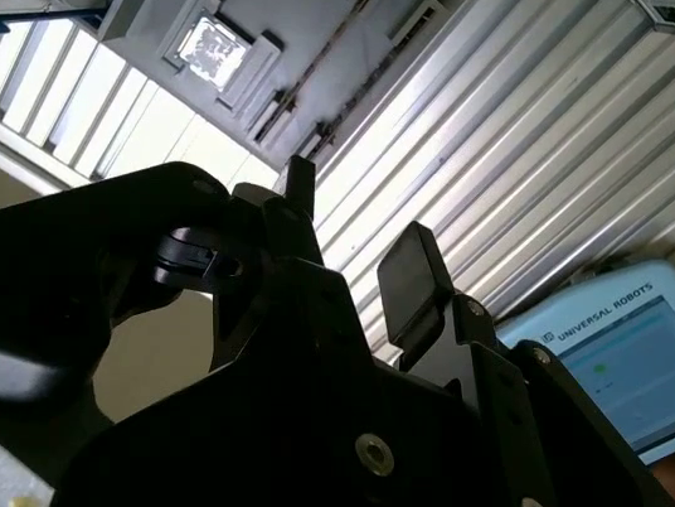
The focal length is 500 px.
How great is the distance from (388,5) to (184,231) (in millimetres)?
271

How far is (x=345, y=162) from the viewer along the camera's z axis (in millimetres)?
372

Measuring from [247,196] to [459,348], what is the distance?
0.060 meters

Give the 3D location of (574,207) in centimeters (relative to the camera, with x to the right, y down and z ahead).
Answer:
(18.5, -3.6, 38.8)

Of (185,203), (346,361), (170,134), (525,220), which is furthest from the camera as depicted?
(525,220)

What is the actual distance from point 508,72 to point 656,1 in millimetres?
91

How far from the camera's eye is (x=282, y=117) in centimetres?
32.4

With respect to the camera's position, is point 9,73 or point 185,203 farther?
point 9,73

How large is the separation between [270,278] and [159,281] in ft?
0.084

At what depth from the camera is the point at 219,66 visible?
321mm

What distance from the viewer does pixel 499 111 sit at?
351 millimetres

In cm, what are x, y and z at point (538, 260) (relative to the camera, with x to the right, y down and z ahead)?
(16.6, 0.6, 41.3)

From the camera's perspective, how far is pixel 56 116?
0.355 m

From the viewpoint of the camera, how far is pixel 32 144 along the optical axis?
0.368m

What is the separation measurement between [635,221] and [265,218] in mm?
379

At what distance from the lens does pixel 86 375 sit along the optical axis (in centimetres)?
6.6

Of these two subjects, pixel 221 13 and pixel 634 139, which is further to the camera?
pixel 634 139

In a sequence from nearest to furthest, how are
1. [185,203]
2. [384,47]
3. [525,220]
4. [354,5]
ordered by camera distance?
[185,203] < [354,5] < [384,47] < [525,220]

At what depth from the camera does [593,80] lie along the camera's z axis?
340 mm

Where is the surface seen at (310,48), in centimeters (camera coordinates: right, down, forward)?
(-1.8, -13.6, 32.4)

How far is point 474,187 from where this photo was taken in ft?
1.249

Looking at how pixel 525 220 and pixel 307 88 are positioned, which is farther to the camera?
pixel 525 220

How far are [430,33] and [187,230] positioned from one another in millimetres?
277
